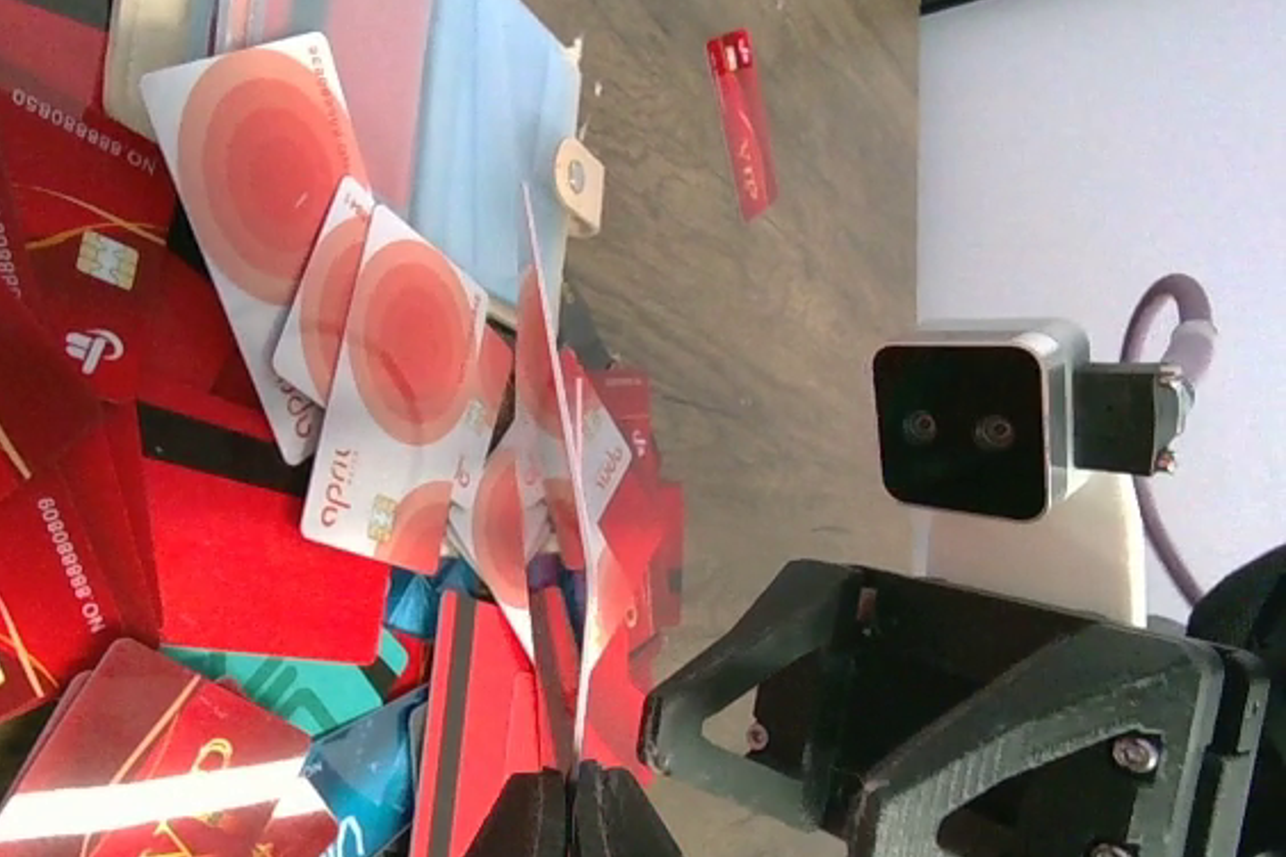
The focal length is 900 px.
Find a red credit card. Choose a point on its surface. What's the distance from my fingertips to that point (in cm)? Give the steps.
Where the fingertips would meet: pixel (571, 821), depth ≈ 9.5 cm
Red credit card: pixel (730, 53), depth ≈ 43.2 cm
Forward = object depth − fingertip depth = 43.2 − 9.5 = 33.7 cm
Right of the fingertips ≈ 8.0 cm
Down from the fingertips ≈ -25.0 cm
Distance = √(forward² + right² + down²) = √(33.7² + 8.0² + (-25.0)²) = 42.7 cm
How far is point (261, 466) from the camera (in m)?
0.202
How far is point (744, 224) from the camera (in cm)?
44.6
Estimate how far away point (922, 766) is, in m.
0.142
